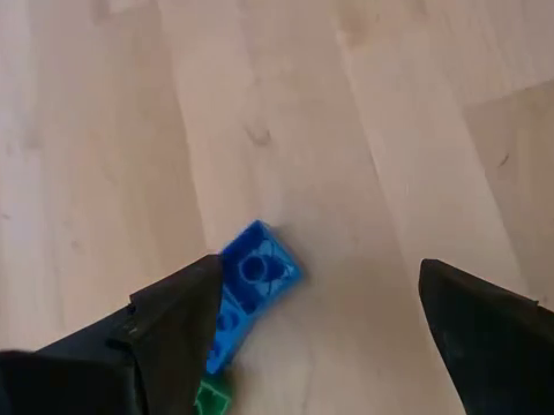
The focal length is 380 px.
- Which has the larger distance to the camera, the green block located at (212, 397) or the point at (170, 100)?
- The point at (170, 100).
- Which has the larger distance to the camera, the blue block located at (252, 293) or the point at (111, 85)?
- The point at (111, 85).
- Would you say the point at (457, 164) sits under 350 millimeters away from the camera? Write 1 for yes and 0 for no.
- 1
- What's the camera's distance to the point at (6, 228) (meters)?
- ~0.236 meters.
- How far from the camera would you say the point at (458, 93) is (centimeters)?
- ~17.6 centimeters.
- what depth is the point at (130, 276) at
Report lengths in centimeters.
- ~20.8 centimeters.
